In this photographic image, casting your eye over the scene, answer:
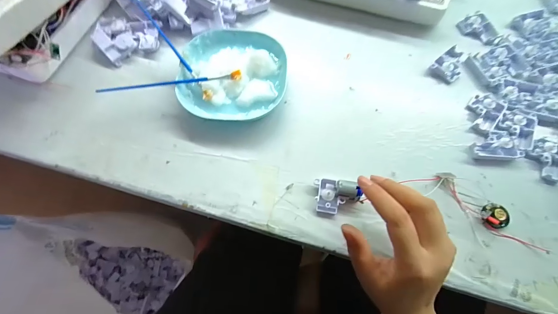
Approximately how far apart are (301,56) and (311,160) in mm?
151

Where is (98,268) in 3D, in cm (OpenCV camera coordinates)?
(-50.9, 31.4, 75.4)

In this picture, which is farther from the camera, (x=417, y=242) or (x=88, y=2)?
(x=88, y=2)

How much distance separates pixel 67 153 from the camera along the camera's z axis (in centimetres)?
31.9

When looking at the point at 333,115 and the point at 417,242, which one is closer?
the point at 417,242

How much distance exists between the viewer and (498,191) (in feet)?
0.97

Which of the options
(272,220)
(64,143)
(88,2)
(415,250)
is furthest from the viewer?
(88,2)

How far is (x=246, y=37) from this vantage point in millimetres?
357

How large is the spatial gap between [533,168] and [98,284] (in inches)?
37.94

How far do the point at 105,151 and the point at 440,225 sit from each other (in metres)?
0.36

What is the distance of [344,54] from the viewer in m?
0.37

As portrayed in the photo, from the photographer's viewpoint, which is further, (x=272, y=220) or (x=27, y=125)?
(x=27, y=125)

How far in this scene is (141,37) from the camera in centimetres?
36.9

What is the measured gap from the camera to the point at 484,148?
320 millimetres

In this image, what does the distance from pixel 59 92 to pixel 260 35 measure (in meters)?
0.27

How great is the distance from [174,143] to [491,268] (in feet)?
1.20

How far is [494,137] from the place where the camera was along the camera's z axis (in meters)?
0.31

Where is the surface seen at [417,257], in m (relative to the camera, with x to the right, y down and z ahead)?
(0.104, 0.075, 0.201)

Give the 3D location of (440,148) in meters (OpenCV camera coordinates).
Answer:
(0.190, -0.010, 0.317)

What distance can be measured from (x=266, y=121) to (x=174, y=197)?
5.40 inches

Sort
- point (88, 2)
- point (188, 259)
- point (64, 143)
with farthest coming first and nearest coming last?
point (188, 259) > point (88, 2) > point (64, 143)

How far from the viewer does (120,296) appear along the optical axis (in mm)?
733

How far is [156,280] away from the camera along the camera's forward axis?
793mm
